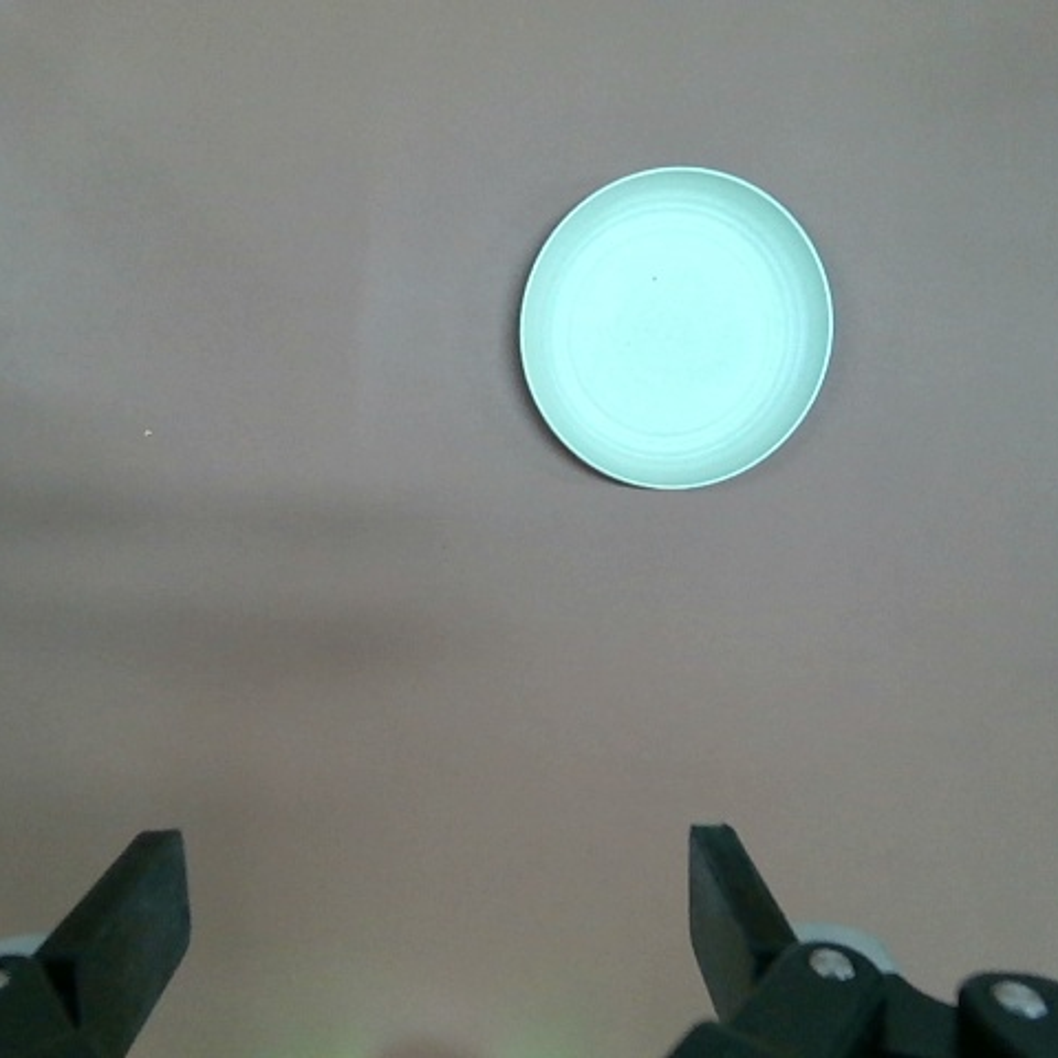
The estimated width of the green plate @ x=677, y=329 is 228 millimetres.
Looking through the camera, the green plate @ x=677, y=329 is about 624 millimetres away.
